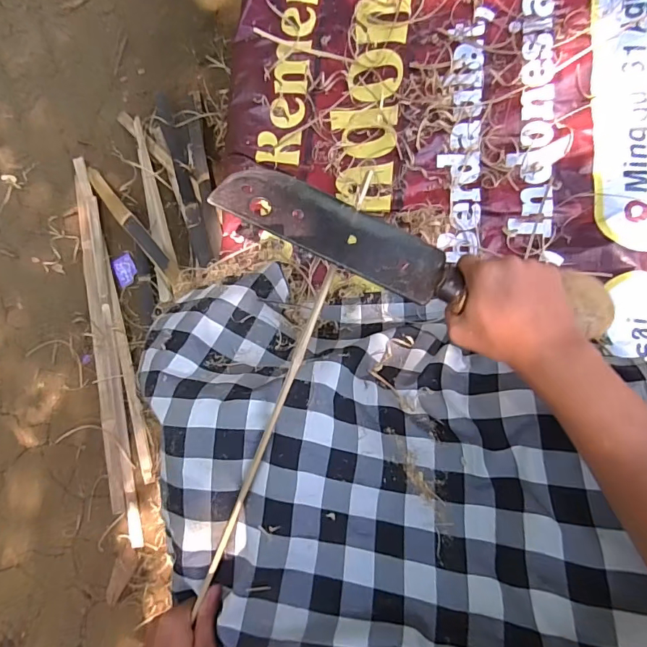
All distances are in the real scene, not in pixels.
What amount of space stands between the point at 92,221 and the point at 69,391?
452 mm

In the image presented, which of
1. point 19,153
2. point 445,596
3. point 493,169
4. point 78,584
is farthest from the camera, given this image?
point 19,153

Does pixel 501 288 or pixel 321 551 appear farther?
pixel 321 551

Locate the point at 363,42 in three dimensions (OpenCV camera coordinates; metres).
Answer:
(0.060, -0.423, 0.655)

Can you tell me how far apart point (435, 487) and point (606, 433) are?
0.184 meters

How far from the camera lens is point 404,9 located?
2.120ft

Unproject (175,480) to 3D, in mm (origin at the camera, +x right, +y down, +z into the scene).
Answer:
(-144, 154, 425)

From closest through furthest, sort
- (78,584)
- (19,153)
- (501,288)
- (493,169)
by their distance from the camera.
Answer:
(501,288), (493,169), (78,584), (19,153)

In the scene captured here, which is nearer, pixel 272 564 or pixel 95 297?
pixel 272 564

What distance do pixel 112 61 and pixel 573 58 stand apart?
116.5 centimetres

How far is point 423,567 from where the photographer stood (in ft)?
1.372

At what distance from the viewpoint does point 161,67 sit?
119.9cm

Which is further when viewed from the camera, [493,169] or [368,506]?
[493,169]

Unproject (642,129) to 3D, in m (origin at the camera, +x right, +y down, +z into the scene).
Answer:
(0.422, -0.258, 0.577)

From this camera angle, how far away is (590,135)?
58.1 centimetres

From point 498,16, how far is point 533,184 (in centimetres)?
25.3

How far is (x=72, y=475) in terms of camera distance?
110.6 centimetres

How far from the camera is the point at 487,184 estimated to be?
23.62 inches

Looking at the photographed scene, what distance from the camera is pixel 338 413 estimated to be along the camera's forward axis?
45.3cm

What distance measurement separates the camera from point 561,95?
0.601 meters

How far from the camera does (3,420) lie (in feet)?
3.835

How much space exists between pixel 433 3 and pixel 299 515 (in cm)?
71.6

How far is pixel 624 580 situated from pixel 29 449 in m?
1.296
